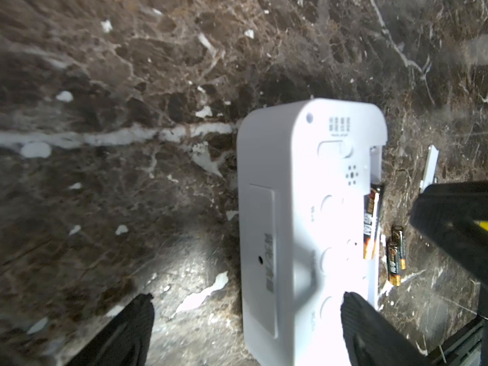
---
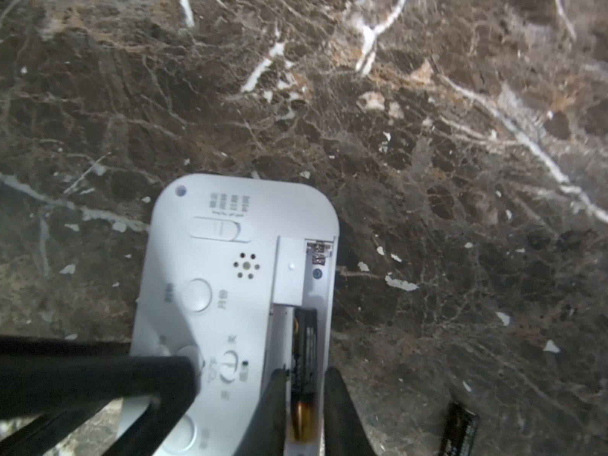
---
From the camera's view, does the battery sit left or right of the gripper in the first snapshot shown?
right

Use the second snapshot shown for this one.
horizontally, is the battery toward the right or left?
right

